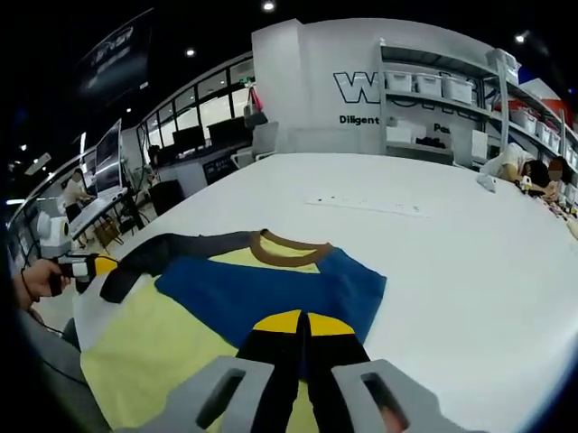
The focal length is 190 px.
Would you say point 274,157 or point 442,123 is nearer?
point 274,157

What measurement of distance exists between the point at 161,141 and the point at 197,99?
6.572 feet

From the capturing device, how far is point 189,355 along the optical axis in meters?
0.145

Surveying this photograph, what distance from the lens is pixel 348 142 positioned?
985mm

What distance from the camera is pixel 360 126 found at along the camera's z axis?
86.08 inches

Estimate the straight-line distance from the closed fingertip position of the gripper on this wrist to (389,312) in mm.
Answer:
115

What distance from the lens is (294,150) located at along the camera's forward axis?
110.2 centimetres

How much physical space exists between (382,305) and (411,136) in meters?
2.056

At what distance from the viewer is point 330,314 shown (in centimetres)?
18.6

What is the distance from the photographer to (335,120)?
7.376ft

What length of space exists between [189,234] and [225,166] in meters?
2.004

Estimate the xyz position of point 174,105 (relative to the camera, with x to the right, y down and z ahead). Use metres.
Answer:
(-3.164, -3.025, 3.341)

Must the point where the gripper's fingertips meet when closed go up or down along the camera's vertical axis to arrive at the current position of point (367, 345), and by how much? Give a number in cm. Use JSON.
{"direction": "down", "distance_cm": 6.5}

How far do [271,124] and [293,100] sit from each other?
0.524 meters

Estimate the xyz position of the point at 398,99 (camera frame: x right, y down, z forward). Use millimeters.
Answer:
(1238, -1573, 1766)

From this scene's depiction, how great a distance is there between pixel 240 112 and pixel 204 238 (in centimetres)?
357.9

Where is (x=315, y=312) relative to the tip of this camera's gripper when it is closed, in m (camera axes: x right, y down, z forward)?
(0.006, 0.041, 0.065)

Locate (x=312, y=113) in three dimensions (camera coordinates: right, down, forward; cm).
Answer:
(16.7, -151.5, 225.9)

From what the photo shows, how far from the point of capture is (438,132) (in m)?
1.773

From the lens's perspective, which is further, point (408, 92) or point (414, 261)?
point (408, 92)

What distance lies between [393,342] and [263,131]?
2.341 metres

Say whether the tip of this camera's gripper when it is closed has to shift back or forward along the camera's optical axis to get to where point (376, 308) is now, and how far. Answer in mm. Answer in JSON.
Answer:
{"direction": "forward", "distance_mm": 59}

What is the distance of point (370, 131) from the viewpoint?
2166mm

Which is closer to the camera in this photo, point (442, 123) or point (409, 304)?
point (409, 304)

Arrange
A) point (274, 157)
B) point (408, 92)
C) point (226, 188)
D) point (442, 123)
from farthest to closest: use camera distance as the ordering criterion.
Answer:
point (442, 123) > point (408, 92) > point (274, 157) > point (226, 188)

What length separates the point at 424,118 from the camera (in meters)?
1.770

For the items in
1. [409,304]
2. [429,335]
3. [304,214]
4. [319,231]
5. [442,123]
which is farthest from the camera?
[442,123]
